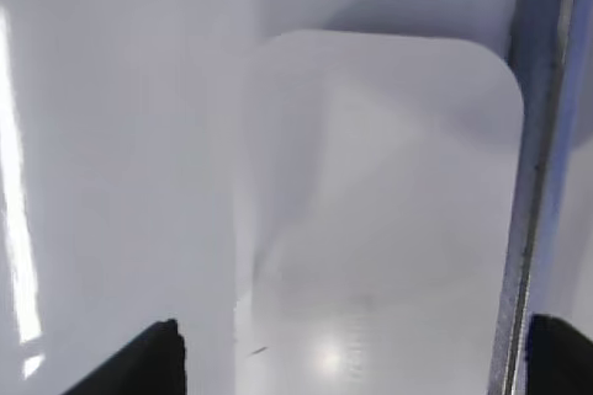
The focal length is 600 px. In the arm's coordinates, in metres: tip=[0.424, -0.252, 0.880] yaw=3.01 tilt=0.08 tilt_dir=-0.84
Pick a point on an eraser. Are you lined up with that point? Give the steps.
Eraser: pixel (372, 278)
Spot straight below the gripper: (355, 310)
Error right in the picture ≈ 0.004 m
Error up in the picture ≈ 0.008 m
Picture right, in the arm's axes = (cos(yaw), sin(yaw)) = (cos(3.01), sin(3.01)) = (-0.991, 0.131)
Picture up, in the arm's axes = (-sin(yaw), cos(yaw)) = (-0.131, -0.991)
Move = error right × picture right + error up × picture up = 0.004 × (-0.991, 0.131) + 0.008 × (-0.131, -0.991) = (-0.005, -0.007) m
Goal = tip + move = (0.424, -0.252) + (-0.005, -0.007) = (0.419, -0.259) m
Distance to move = √((-0.005)² + (-0.007)²) = 0.009 m
Lined up (within 0.02 m)? 0.009 < 0.02, so yes
